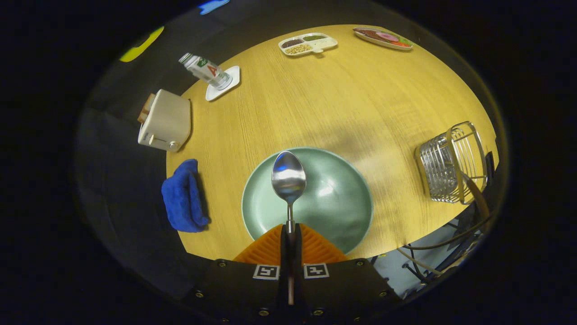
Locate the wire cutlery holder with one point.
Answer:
[450, 165]

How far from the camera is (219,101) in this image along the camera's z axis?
34.3 centimetres

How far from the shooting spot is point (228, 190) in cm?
26.5

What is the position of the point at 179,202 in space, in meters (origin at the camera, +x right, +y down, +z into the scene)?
(-0.226, 0.087, 0.214)

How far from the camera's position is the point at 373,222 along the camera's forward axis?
0.563 feet

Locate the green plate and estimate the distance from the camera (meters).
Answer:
(336, 198), 0.196 meters

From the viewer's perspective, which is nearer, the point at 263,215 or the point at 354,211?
the point at 354,211

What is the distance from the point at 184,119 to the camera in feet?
1.015

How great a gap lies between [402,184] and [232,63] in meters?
0.666

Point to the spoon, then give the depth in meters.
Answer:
(288, 178), 0.141 meters

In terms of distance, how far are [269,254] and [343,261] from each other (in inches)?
2.01

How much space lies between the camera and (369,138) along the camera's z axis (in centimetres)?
19.7

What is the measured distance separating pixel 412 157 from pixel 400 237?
5.63 inches

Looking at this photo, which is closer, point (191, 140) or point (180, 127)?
point (180, 127)

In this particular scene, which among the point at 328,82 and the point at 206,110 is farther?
the point at 206,110

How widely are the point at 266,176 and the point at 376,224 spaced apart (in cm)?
19.2

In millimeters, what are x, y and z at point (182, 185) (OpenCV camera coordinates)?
(-220, 48, 226)

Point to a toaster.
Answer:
(165, 121)

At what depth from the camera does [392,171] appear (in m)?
0.176

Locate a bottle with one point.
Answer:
(204, 70)

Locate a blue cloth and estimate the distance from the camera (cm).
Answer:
(184, 196), 22.2 cm

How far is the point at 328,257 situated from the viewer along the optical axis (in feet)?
0.251

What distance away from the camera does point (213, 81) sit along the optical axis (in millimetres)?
291
